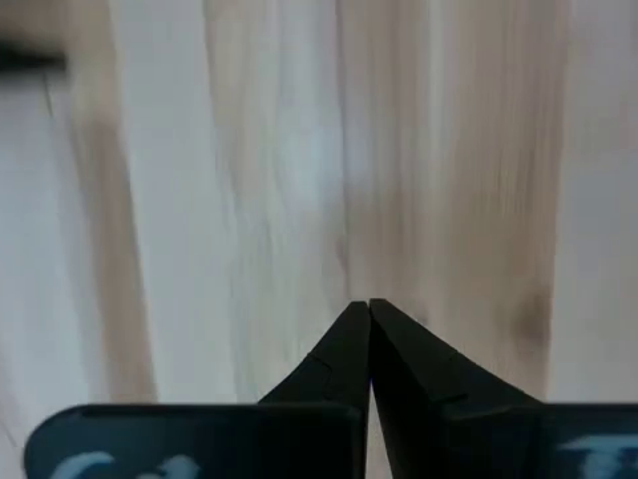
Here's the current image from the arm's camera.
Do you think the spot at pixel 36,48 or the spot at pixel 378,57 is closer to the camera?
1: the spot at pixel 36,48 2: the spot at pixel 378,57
2
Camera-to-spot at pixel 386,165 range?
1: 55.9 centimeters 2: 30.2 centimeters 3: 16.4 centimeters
3
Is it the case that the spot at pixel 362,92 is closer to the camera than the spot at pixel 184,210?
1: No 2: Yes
2
